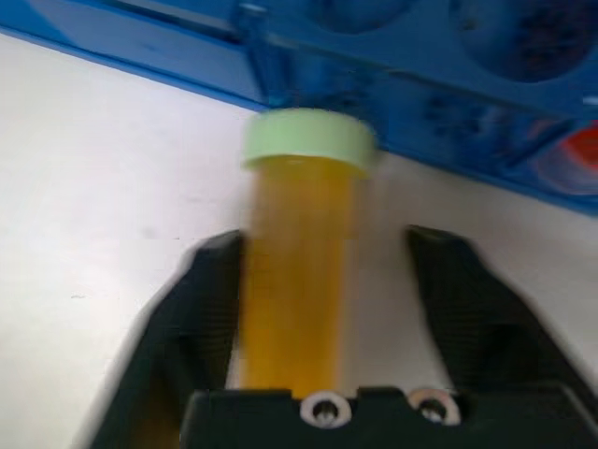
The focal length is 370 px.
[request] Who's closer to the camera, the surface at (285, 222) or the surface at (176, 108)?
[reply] The surface at (285, 222).
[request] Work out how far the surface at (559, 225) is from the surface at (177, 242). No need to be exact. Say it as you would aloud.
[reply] Five inches.
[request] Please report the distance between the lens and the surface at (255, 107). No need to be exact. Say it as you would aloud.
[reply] Five inches.
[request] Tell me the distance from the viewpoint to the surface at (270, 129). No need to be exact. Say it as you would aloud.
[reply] Four inches.
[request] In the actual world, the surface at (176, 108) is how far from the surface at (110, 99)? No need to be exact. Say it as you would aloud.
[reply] One inch.
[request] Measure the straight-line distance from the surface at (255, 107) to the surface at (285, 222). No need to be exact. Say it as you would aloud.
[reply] Two inches.
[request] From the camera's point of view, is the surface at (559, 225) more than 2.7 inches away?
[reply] Yes.
